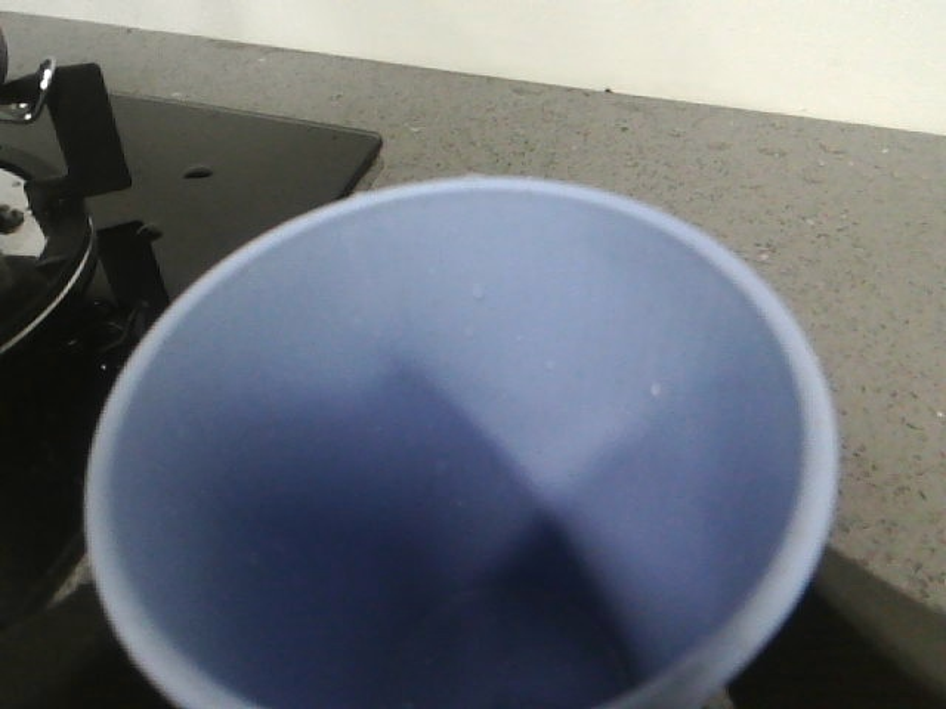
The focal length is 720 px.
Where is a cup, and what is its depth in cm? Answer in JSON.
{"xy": [460, 442], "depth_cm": 12.7}
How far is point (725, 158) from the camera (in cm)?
36.5
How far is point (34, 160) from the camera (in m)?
0.297
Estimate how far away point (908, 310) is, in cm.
27.9
